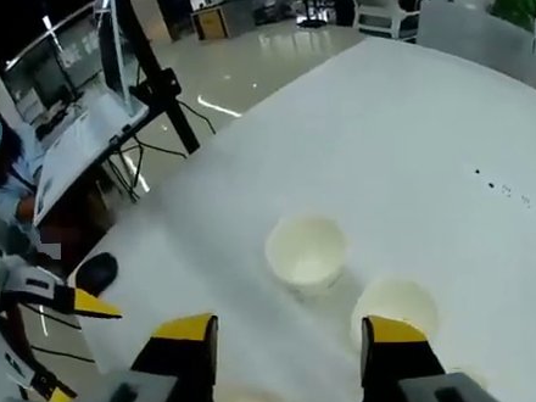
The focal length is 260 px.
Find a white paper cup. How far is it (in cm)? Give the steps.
Position in the image: (306, 246)
Endpoints: (266, 255), (344, 255)
Size in pixels = 344 - 266 = 78 px
True size ~ 6.8 cm
Distance from the camera = focal length * true size / size in pixels = 260 * 6.8 / 78 = 22.7 cm
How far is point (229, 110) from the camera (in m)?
1.991
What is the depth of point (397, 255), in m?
0.279
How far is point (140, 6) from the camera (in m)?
3.660
